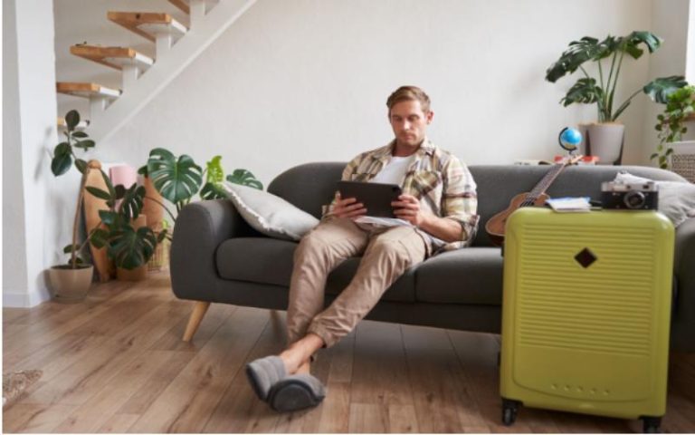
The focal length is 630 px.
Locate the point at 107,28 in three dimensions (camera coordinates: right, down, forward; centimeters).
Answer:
(-173, -136, 457)

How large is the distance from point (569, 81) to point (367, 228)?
2613mm

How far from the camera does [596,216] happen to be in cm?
170

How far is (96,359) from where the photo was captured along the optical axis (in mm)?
2328

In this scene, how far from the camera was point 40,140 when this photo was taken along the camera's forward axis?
3248 mm

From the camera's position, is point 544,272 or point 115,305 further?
point 115,305

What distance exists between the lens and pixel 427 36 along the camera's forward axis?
173 inches

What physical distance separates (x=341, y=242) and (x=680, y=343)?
1.12 metres

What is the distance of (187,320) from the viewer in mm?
2916

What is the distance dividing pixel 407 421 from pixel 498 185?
1226 millimetres

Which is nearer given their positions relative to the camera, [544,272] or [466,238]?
[544,272]

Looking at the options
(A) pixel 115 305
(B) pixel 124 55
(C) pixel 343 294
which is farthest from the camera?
(B) pixel 124 55

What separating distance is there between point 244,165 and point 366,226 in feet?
7.80

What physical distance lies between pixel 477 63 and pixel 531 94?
0.43 metres

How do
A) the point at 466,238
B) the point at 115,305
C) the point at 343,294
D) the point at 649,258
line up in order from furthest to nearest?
the point at 115,305, the point at 466,238, the point at 343,294, the point at 649,258

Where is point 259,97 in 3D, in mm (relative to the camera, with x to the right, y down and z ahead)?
(-631, -858, 4527)

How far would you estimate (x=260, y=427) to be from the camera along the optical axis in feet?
5.71

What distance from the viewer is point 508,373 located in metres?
1.78

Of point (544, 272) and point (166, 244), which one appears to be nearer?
point (544, 272)

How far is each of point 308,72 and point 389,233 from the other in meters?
2.53

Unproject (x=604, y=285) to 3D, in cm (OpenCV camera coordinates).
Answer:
(69, 18, 169)

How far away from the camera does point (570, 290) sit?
1722 mm

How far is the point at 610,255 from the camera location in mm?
1685
